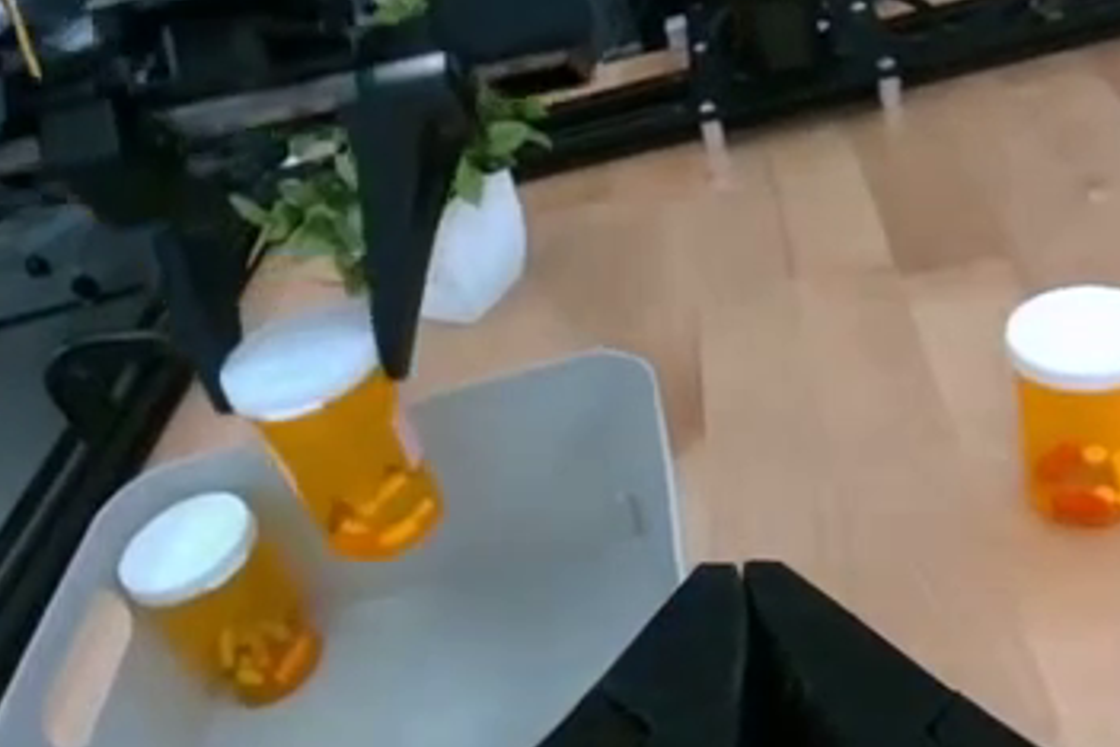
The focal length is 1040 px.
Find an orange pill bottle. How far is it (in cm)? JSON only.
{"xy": [343, 454], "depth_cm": 29.3}
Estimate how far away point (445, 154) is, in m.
0.286
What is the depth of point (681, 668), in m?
0.078
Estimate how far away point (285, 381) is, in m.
0.282
